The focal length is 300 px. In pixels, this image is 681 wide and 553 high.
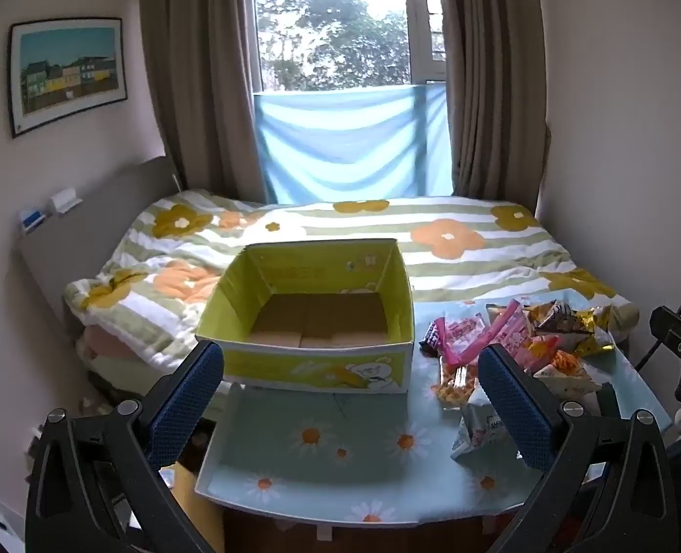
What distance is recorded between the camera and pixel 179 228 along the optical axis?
1250mm

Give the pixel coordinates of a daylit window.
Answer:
(332, 22)

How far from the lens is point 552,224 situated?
125.5 centimetres

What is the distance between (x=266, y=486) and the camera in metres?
0.322

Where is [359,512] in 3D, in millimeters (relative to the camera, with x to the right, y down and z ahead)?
(19, 292, 287)

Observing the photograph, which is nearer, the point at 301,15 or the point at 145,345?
the point at 145,345

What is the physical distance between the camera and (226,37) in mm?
1091

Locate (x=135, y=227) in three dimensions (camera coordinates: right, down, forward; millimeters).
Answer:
(-977, -217, 1176)

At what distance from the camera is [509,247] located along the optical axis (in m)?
1.040

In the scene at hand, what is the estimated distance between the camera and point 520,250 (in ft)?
3.327

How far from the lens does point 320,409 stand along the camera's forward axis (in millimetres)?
420

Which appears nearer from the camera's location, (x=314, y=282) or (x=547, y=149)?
(x=314, y=282)

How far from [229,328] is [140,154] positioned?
1.443 metres

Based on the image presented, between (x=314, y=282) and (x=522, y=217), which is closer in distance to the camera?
(x=314, y=282)

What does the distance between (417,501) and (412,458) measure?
0.210 feet

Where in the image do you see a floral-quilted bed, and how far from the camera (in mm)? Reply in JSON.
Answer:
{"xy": [450, 247], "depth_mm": 1082}

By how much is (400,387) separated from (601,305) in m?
0.679

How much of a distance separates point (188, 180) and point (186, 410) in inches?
70.19

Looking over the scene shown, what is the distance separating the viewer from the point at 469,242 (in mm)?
1095
